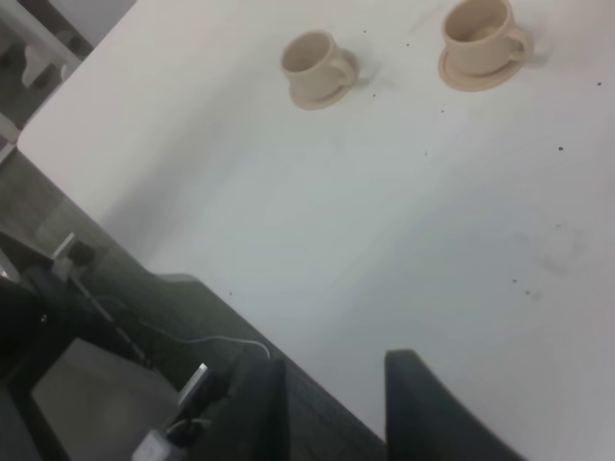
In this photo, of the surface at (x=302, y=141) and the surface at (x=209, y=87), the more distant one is the surface at (x=209, y=87).
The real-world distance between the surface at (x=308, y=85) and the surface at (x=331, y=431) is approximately 932 mm.
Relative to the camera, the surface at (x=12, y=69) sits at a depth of 3032 mm.
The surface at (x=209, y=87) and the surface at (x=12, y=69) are 2838 mm apart.
